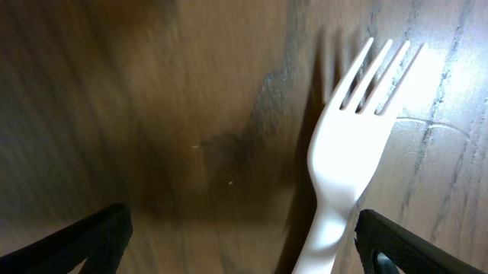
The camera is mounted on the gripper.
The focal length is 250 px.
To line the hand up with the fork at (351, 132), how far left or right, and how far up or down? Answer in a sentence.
To point right at the fork, I need to shift 3.7 centimeters right and 3.7 centimeters up.
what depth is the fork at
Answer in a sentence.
The fork is at a depth of 8.3 centimeters.
